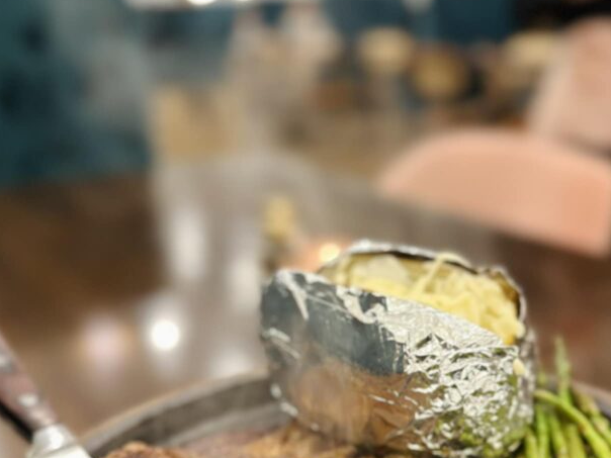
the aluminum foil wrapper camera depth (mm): 458
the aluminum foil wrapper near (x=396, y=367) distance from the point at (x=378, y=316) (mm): 23
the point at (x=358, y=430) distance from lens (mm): 481
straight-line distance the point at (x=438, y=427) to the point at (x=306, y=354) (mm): 70
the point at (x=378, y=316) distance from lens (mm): 459
